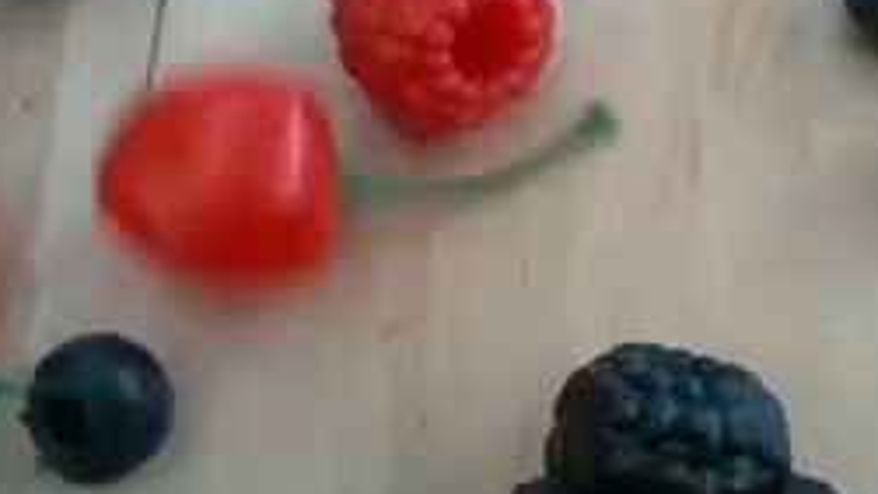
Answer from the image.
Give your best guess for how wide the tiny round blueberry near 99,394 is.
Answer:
~1.5cm
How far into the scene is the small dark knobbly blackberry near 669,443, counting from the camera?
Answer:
~10.5cm
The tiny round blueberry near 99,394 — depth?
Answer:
~11.6cm
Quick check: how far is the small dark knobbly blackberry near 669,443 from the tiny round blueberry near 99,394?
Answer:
~5.8cm
